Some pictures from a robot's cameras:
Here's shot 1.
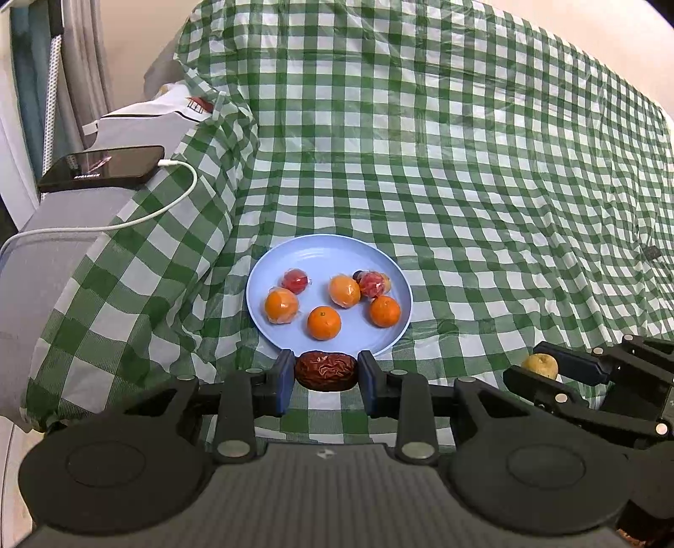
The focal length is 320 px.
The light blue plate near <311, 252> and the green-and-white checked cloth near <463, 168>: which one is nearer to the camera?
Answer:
Should be the light blue plate.
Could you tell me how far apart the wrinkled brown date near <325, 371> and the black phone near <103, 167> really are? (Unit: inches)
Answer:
13.2 inches
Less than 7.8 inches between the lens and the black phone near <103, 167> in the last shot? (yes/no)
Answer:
no
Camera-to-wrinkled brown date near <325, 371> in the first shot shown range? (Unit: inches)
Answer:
Its depth is about 5.2 inches.
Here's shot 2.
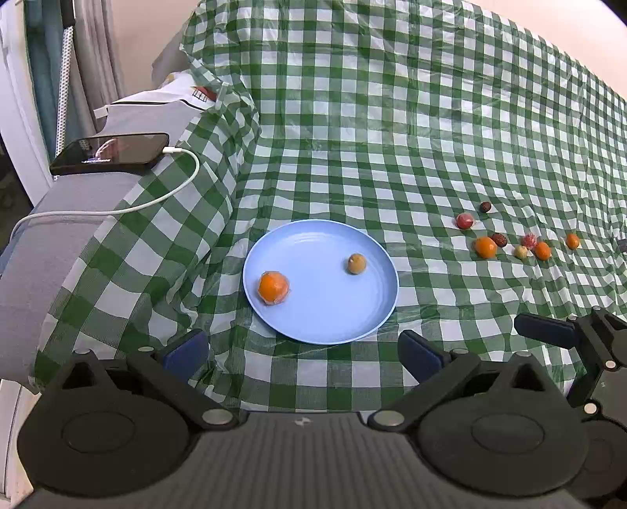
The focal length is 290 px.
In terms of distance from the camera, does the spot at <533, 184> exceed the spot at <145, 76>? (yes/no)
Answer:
no
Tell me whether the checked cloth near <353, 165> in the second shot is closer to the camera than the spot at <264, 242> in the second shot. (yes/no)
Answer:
no
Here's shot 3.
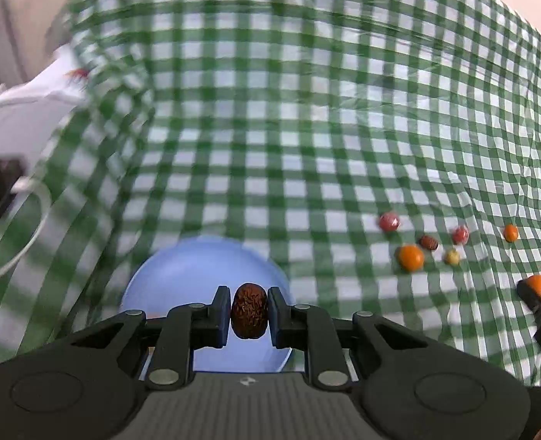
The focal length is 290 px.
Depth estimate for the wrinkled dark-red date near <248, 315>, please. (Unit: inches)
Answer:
The depth is 4.9 inches.
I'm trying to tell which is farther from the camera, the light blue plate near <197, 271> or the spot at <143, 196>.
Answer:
The spot at <143, 196>, it's more distant.
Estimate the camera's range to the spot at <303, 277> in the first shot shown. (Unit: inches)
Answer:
Approximately 14.9 inches.
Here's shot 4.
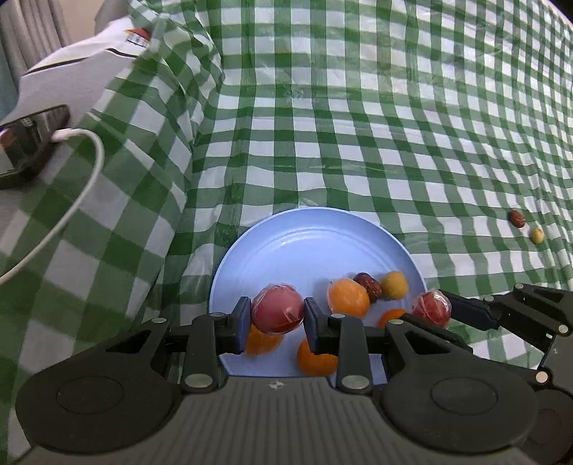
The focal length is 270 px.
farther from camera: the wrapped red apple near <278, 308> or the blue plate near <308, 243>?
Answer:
The blue plate.
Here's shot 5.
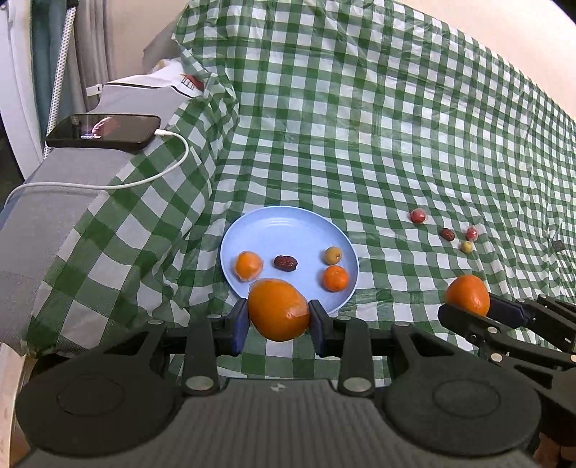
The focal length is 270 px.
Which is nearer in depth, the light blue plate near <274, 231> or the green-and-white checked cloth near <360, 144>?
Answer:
Going with the light blue plate.
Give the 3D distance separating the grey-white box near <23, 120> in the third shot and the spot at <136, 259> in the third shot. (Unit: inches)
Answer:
Around 9.9 inches, point to point.
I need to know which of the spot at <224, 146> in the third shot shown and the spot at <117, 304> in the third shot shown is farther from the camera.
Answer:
Farther: the spot at <224, 146> in the third shot shown
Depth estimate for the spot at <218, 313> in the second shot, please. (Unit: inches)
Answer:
Maybe 13.6 inches.
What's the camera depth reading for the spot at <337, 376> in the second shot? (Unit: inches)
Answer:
The camera is 12.0 inches from the spot at <337, 376> in the second shot.
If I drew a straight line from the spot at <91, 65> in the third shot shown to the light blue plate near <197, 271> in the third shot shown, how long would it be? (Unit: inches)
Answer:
Roughly 13.7 inches.
